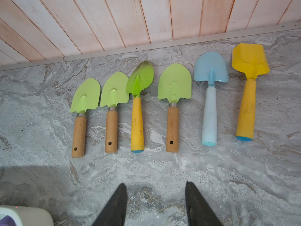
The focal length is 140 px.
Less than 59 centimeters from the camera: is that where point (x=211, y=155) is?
Yes

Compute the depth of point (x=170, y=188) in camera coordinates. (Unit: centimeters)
24 centimeters

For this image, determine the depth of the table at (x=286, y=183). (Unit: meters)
0.20 meters

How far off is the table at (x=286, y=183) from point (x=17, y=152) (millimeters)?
550 millimeters

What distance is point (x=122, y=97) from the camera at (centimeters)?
31 centimeters

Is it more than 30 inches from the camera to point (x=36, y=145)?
No

